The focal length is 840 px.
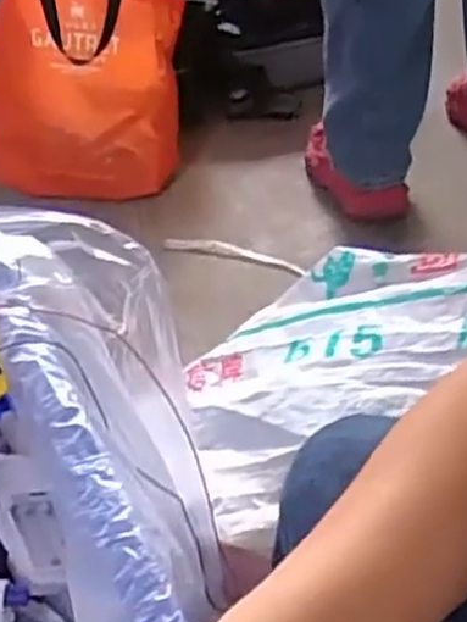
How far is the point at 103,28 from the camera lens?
1.269m

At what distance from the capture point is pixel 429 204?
1339mm

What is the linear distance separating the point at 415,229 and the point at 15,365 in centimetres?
91.8

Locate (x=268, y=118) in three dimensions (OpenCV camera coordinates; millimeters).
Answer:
(65, -348, 1526)

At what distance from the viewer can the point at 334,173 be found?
1.271 metres

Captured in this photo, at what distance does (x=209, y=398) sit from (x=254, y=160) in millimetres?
722

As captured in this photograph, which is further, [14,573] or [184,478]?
[184,478]

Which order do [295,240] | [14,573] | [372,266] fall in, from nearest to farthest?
[14,573], [372,266], [295,240]

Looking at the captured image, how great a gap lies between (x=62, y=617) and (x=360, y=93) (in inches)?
36.09

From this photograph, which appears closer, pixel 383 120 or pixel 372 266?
pixel 372 266

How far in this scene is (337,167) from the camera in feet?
4.138

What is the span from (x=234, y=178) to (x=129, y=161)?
17.8 cm

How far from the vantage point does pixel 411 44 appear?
49.91 inches

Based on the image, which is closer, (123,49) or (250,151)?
(123,49)

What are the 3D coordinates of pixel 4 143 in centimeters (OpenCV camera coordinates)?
(-33.9, -24.9, 128.0)

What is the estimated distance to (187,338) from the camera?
1214 mm

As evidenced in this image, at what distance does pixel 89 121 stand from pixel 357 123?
41.0 cm

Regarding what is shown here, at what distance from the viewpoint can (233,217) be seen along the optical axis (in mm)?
1303

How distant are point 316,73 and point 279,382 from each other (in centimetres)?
98.5

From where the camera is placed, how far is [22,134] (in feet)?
4.213

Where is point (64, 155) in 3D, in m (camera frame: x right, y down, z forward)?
(-0.259, -0.239, 1.316)

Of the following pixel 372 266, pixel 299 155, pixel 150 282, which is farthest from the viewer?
pixel 299 155

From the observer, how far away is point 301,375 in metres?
0.751
